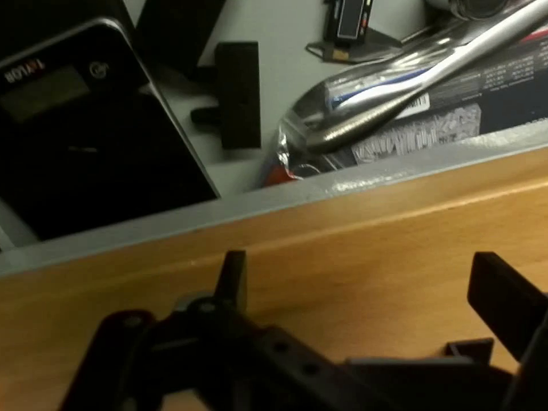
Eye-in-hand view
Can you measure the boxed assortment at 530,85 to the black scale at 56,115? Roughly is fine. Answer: Around 36 centimeters, point to point.
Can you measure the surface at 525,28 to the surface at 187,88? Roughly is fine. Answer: Around 26 centimeters, point to point.
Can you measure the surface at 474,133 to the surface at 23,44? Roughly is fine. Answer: Around 34 centimeters, point to point.
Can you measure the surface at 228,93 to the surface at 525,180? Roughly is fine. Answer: Around 21 centimeters, point to point.
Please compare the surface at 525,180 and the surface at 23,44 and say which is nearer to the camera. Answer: The surface at 525,180, I think.
